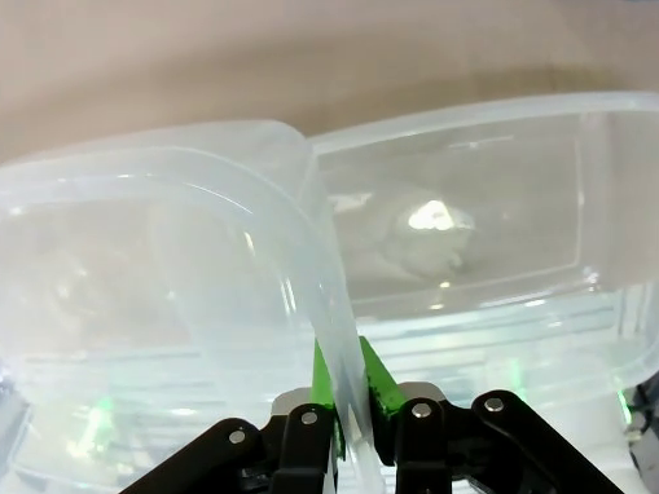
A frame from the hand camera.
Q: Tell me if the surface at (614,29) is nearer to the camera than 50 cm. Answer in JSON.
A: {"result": true}
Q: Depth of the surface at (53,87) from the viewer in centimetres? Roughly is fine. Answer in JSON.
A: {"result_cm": 32}
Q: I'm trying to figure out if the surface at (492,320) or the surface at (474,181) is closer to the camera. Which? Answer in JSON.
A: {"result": "surface at (474,181)"}
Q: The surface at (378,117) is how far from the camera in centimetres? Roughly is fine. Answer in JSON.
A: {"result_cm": 31}
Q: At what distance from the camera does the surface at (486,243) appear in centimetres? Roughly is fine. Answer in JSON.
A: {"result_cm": 35}
